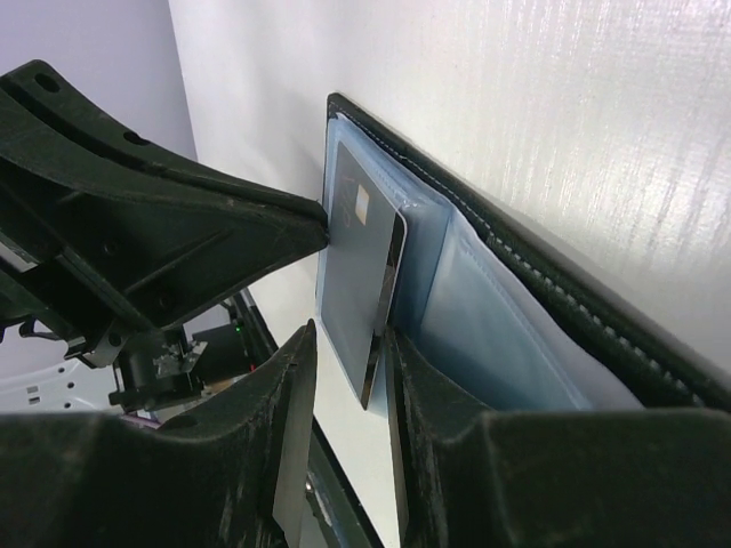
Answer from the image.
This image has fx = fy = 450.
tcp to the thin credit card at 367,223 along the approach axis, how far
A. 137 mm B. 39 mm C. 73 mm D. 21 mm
D
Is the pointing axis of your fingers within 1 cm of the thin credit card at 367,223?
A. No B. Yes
A
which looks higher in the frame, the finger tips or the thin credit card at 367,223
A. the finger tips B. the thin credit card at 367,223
B
